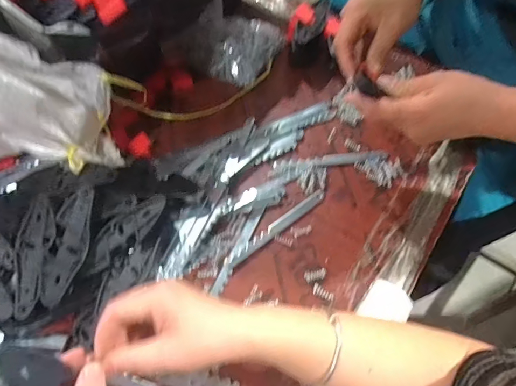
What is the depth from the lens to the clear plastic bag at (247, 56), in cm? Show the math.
Edge pixels: (260, 19), (235, 86)
Physical span parallel to the image plane: about 11.0 cm
Span in pixels = sqrt((260 - 235)^2 + (86 - 19)^2) = 72 px
Focal length: about 380 px
Depth = focal length * physical span / span in pixels = 380 * 11.0 / 72 = 58.1 cm
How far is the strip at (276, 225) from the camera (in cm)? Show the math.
Edge pixels: (228, 265), (324, 192)
Physical span parallel to the image plane: about 14.1 cm
Span in pixels = sqrt((324 - 228)^2 + (265 - 192)^2) = 121 px
Depth = focal length * physical span / span in pixels = 380 * 14.1 / 121 = 44.3 cm
